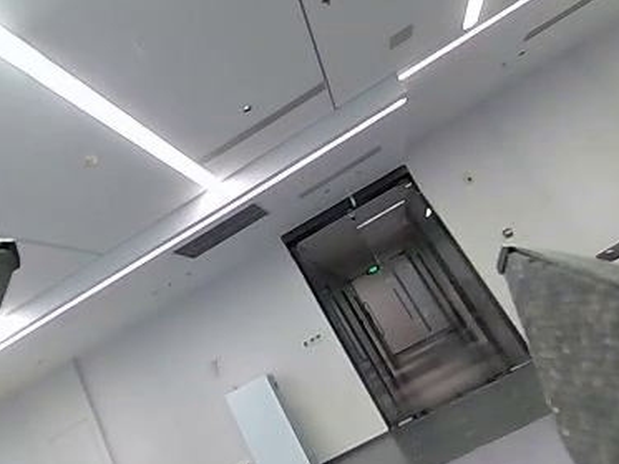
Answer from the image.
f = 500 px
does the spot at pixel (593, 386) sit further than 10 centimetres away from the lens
no
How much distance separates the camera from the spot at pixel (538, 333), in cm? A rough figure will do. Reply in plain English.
The spot at pixel (538, 333) appears at a camera distance of 9 centimetres.
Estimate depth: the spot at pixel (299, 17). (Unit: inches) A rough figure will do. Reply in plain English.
In this image, the depth of the spot at pixel (299, 17) is roughly 106 inches.
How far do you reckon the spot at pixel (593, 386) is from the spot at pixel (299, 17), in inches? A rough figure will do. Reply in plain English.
The vector from the spot at pixel (593, 386) to the spot at pixel (299, 17) has a length of 113 inches.
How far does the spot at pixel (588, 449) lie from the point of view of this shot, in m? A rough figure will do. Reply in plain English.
The spot at pixel (588, 449) appears at a camera distance of 0.07 metres.
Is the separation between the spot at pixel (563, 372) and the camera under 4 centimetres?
no
